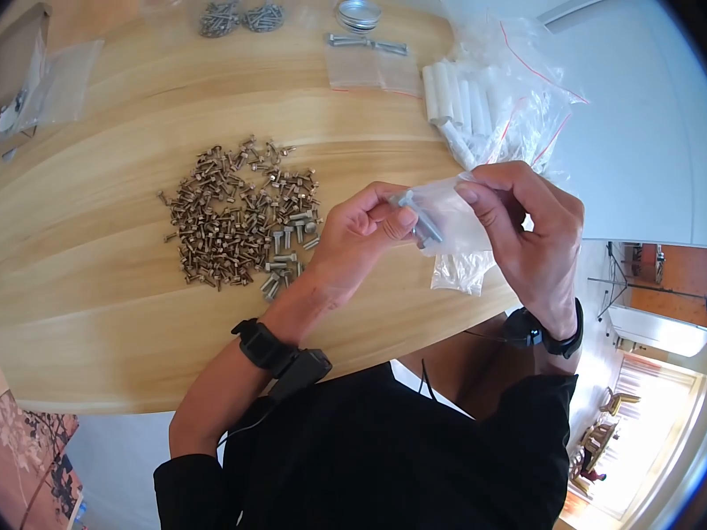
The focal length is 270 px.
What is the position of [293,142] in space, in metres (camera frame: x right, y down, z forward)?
(-0.068, -0.145, 0.292)

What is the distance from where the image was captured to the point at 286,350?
25.3cm

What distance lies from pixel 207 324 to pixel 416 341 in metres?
0.28

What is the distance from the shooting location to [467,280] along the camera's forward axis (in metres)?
0.38

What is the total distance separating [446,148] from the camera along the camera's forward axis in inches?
14.28

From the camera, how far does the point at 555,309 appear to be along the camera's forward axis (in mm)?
162

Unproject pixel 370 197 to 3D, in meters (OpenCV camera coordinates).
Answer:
(0.016, -0.062, 0.245)

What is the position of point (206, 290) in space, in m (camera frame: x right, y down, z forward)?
(-0.163, 0.029, 0.269)

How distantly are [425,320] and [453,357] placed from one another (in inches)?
20.24

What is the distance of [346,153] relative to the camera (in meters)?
0.32

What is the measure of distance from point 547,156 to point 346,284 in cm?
40.6

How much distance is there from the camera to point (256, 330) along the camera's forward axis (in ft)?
0.80

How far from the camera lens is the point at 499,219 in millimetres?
155

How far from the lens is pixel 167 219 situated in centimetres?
24.3

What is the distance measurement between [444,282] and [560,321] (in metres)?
0.21

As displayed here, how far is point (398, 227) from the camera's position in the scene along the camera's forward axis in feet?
0.77
